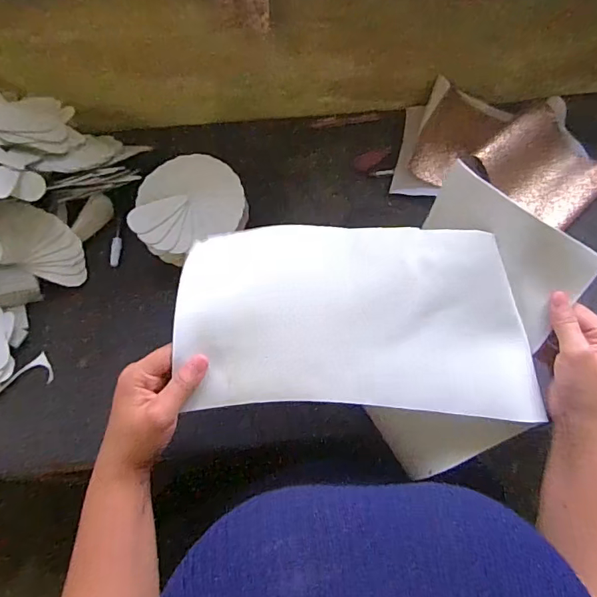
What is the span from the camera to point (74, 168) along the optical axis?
0.545m

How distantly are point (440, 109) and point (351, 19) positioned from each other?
0.161m

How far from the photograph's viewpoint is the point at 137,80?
0.572 meters

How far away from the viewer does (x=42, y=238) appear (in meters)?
0.527

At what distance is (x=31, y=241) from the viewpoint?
0.519 metres

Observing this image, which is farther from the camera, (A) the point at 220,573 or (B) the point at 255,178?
(B) the point at 255,178

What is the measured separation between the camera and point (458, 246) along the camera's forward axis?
14.93 inches

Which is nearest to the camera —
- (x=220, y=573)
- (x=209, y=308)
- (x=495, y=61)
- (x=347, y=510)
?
(x=220, y=573)

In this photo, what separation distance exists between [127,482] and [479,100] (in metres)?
0.638

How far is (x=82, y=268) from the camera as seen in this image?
0.546 meters

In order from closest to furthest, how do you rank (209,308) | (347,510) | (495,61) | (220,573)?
(220,573)
(347,510)
(209,308)
(495,61)

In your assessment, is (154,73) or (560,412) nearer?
(560,412)

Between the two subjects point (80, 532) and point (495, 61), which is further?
point (495, 61)

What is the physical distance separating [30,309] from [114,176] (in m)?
0.182

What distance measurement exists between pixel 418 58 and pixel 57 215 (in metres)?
0.502

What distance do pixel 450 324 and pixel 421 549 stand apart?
0.177 metres

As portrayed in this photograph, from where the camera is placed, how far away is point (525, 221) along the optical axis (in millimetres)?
372

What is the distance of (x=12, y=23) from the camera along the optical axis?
0.513 metres

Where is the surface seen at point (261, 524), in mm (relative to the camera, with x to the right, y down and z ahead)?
(-26, 164, 330)

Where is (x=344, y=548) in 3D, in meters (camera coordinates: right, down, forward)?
(0.035, 0.184, 0.330)

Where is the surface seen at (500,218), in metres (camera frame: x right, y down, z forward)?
(0.179, -0.071, 0.386)

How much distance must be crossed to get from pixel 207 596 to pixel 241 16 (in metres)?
0.550

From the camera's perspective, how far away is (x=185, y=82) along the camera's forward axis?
1.926ft
